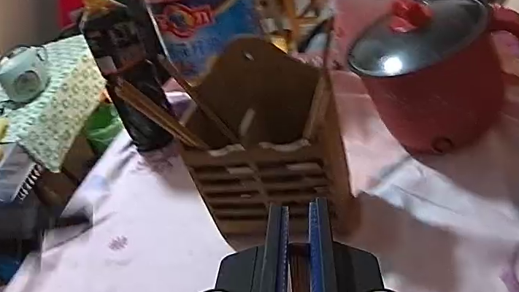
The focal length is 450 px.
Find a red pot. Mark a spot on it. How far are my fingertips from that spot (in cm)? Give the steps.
Where the fingertips would meet: pixel (304, 224), depth ≈ 12.9 cm
Red pot: pixel (427, 63), depth ≈ 41.4 cm
Ahead = object depth − fingertip depth = 41.4 − 12.9 = 28.5 cm
Right of the fingertips ≈ 11.9 cm
Down from the fingertips ≈ -7.1 cm
Distance = √(ahead² + right² + down²) = √(28.5² + 11.9² + (-7.1)²) = 31.7 cm
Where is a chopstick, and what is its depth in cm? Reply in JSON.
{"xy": [126, 90], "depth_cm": 37.5}
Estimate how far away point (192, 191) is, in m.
0.554
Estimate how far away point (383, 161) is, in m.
0.512
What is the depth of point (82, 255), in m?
0.489
